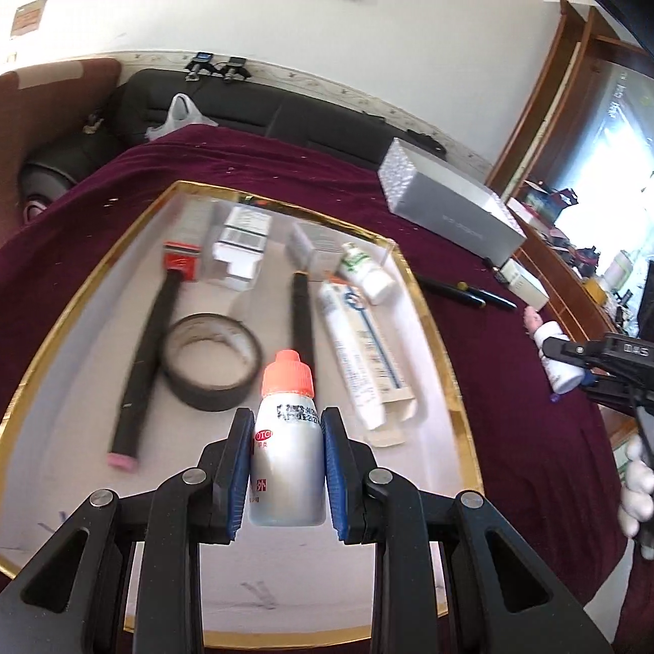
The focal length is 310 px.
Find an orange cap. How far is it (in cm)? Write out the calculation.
Pixel: (288, 377)
Edge pixels: (263, 373), (311, 374)
Size in pixels = √((311 - 263)² + (374 - 373)²) = 48 px
Real size ≈ 1.9 cm
Distance from the camera = focal length · real size / size in pixels = 310 · 1.9 / 48 = 12.3 cm
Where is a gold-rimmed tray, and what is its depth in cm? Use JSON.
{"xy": [459, 403], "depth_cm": 16.8}
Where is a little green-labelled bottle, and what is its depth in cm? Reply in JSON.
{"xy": [366, 272], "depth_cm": 25.9}
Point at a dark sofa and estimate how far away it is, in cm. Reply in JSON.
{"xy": [283, 116], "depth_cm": 114.6}
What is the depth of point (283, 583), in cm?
11.0
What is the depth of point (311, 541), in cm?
12.8
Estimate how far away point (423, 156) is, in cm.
52.4
